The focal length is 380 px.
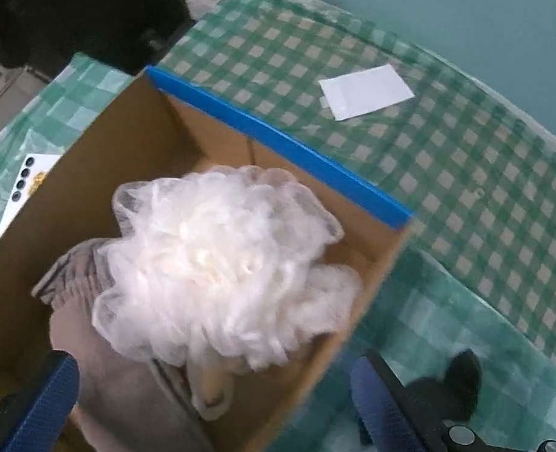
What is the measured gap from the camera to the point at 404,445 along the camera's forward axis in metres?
0.076

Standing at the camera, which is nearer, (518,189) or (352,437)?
(352,437)

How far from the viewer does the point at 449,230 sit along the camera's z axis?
66.9 centimetres

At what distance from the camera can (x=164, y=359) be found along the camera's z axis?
212mm

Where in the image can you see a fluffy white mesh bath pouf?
(220, 277)

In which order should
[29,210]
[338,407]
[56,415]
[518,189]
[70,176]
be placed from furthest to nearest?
[518,189] → [338,407] → [70,176] → [29,210] → [56,415]

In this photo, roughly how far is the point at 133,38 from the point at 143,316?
3.590ft

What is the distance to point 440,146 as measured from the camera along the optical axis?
0.725 metres

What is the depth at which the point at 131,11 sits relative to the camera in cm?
93.4

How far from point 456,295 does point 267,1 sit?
0.875m

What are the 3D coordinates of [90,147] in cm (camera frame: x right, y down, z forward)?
(-14.0, -6.3, 25.6)

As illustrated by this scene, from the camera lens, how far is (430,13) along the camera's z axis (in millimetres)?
666

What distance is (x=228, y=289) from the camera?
19.8 cm

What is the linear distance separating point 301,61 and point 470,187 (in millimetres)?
469

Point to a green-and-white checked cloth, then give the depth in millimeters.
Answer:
(475,179), 707 millimeters

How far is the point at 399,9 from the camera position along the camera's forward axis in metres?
0.708

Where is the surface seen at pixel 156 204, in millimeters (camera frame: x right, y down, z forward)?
(-78, -14, 233)

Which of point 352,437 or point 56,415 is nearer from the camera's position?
point 56,415

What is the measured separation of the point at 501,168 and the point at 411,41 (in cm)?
34.7
